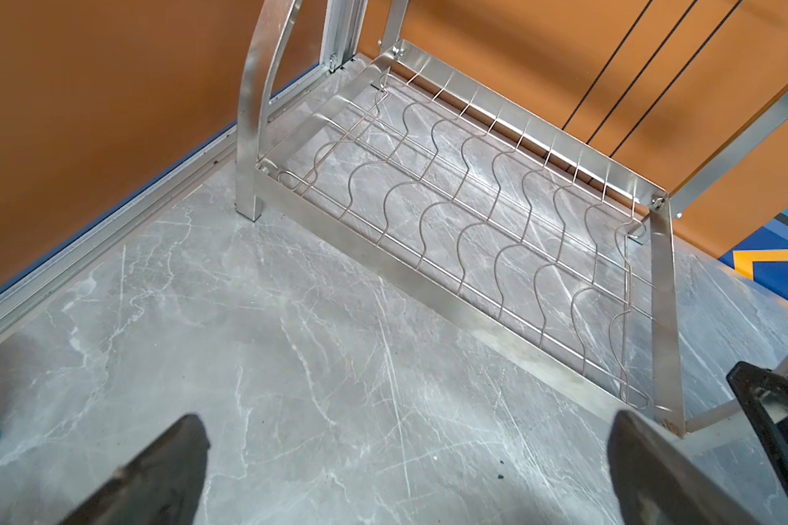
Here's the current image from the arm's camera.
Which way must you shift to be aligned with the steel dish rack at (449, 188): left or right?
Right!

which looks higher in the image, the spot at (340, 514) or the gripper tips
The gripper tips.

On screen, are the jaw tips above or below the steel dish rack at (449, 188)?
Below.

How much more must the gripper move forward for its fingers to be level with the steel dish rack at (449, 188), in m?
Approximately 0.368 m.

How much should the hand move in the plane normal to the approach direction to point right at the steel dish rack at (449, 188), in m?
Right by 0.045 m; down by 0.114 m.

